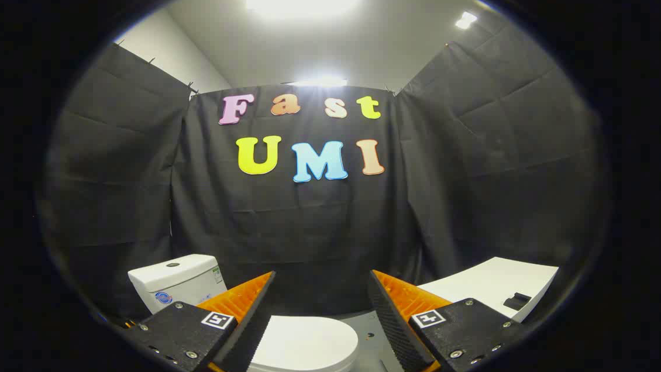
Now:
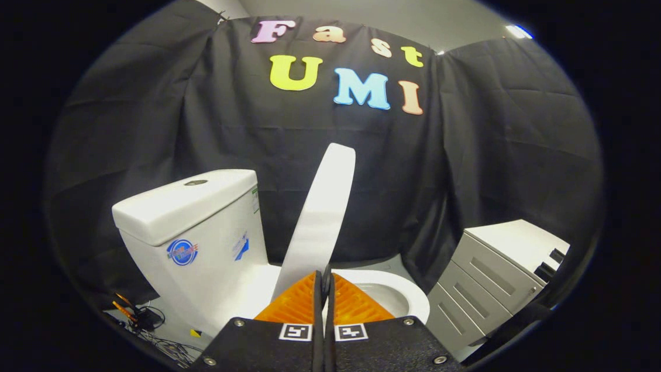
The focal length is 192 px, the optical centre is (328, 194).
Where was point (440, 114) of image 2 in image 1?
[403, 165]
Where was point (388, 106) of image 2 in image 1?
[345, 175]
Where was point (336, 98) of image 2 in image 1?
[295, 177]
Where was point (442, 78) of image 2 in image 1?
[401, 123]
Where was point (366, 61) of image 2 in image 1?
[321, 128]
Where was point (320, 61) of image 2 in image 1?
[278, 139]
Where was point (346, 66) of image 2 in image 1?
[302, 140]
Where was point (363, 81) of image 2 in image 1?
[319, 153]
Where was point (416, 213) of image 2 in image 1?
[397, 269]
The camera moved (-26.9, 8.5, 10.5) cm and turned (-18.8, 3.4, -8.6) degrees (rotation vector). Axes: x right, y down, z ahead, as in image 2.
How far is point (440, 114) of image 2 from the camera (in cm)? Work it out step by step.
Match in image 1: (403, 165)
Lens distortion: too large to triangulate
Estimated depth ≈ 107.2 cm
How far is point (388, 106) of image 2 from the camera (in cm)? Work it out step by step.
Match in image 1: (345, 175)
Lens distortion: too large to triangulate
Estimated depth ≈ 105.0 cm
